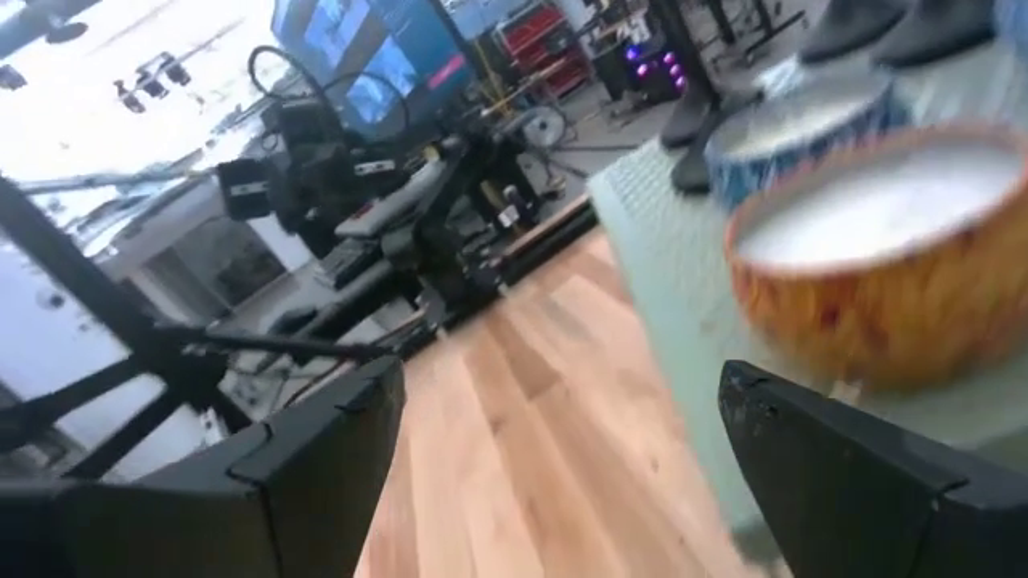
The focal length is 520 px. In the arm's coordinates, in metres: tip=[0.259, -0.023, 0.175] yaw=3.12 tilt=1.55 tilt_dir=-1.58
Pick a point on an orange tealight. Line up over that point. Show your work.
Orange tealight: pixel (900, 256)
Where the gripper would land: below the picture
Error right in the picture ≈ 0.066 m
Error up in the picture ≈ -0.004 m
Picture right, in the arm's axes = (cos(yaw), sin(yaw)) = (cos(3.12), sin(3.12)) = (-1.000, 0.022)
Picture up, in the arm's axes = (-sin(yaw), cos(yaw)) = (-0.022, -1.000)
Move = error right · picture right + error up · picture up = 0.066 · (-1.000, 0.022) + (-0.004) · (-0.022, -1.000) = (-0.066, 0.005) m
New position = tip + move = (0.259, -0.023) + (-0.066, 0.005) = (0.193, -0.018) m
Distance to move = √((-0.066)² + 0.005²) = 0.066 m
Lined up already (within 0.02 m)? 0.066 ≥ 0.02, so no
